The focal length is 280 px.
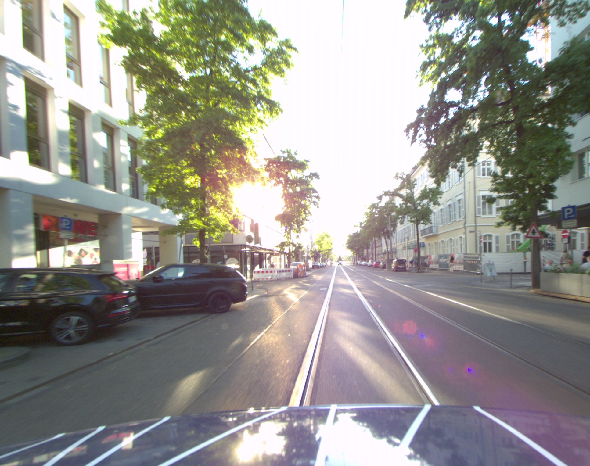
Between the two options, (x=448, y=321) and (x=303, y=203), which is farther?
(x=303, y=203)

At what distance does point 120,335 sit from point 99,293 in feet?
5.45

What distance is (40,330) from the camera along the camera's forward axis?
629cm

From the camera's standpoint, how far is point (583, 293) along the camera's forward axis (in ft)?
25.3

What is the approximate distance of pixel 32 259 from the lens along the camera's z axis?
9.53m

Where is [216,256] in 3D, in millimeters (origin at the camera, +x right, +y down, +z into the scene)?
(-9860, 3301, 38215)

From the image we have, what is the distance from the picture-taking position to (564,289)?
8.45 meters

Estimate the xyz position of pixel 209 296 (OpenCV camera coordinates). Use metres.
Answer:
(-2.80, 2.19, 9.75)

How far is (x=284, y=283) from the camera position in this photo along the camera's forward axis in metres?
22.9

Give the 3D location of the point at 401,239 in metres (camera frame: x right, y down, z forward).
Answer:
(23.07, 1.35, 56.85)

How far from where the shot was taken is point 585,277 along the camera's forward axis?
25.7 feet

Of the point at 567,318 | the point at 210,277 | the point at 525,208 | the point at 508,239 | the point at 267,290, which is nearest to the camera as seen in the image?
the point at 567,318

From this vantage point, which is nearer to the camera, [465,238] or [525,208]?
[525,208]

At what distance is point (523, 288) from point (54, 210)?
20.2 m

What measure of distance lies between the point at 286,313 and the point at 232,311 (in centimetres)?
268

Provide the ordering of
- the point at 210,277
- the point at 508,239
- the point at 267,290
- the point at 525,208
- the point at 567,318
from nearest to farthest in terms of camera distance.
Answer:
1. the point at 567,318
2. the point at 210,277
3. the point at 525,208
4. the point at 267,290
5. the point at 508,239

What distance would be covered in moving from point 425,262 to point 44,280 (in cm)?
3377

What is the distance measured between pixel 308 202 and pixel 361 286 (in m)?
15.3

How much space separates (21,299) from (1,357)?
43.6 inches

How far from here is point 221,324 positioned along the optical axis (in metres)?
8.58

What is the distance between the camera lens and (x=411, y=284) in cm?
1763

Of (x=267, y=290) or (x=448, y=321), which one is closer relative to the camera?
(x=448, y=321)

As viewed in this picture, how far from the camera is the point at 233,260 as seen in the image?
3063 centimetres
